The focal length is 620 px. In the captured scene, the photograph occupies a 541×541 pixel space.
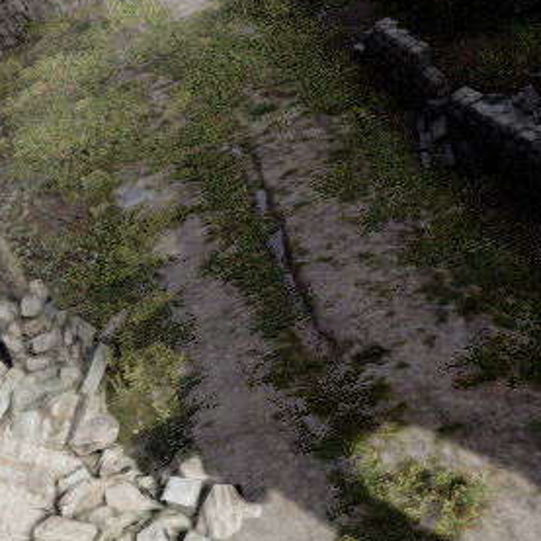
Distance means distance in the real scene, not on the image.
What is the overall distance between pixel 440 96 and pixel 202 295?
4.52m

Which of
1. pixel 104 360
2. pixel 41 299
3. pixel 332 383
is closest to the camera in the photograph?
pixel 332 383

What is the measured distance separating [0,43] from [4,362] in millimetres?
16191

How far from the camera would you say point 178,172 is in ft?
33.9

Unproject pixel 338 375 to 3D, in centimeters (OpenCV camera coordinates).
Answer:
(66, 106, 615)

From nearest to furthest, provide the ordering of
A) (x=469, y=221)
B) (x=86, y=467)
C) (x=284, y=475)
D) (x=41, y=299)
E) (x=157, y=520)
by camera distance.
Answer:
(x=157, y=520), (x=284, y=475), (x=86, y=467), (x=41, y=299), (x=469, y=221)

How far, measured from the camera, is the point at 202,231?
9.00 meters

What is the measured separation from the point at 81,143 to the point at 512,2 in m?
8.02

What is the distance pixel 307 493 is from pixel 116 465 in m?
1.96

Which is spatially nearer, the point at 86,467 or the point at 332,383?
the point at 86,467

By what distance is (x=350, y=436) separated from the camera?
5.47m

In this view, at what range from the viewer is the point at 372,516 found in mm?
4694

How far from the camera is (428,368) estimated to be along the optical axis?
233 inches

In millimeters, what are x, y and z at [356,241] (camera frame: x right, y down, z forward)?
(999, -270, 7904)

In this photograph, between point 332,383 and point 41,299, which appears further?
point 41,299

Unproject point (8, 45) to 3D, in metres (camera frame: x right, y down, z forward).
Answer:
(-8.26, -6.78, 20.74)

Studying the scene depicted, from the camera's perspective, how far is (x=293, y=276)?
770 centimetres

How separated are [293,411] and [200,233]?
381 cm

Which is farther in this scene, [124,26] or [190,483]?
[124,26]

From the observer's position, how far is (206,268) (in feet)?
26.5

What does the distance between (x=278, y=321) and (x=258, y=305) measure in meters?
0.45

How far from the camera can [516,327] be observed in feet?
20.1

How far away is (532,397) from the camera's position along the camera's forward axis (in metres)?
5.36
